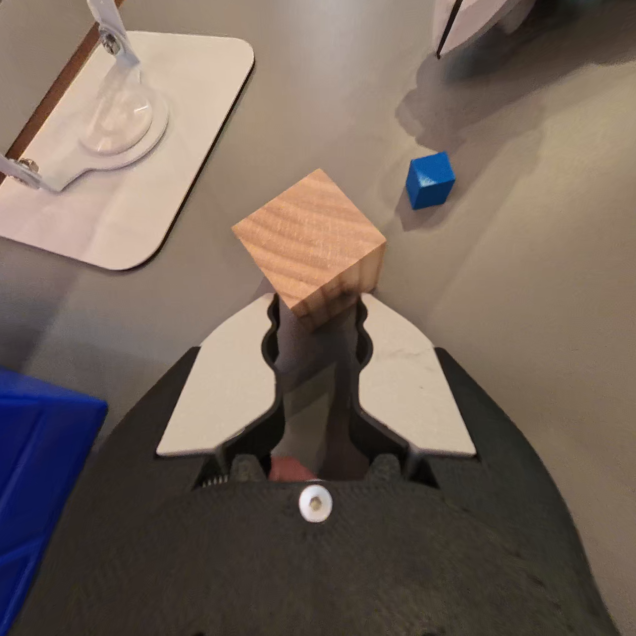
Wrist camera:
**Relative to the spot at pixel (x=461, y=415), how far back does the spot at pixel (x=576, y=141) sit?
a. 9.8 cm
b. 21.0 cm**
a. 9.8 cm

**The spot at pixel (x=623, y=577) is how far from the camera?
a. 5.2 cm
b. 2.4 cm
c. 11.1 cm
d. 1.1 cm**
c. 11.1 cm

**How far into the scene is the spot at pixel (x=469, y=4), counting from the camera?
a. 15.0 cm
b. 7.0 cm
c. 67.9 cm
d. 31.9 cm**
a. 15.0 cm

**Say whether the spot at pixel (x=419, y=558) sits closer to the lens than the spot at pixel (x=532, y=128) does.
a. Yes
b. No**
a. Yes

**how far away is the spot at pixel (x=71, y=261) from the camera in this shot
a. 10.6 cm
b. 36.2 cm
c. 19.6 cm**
c. 19.6 cm

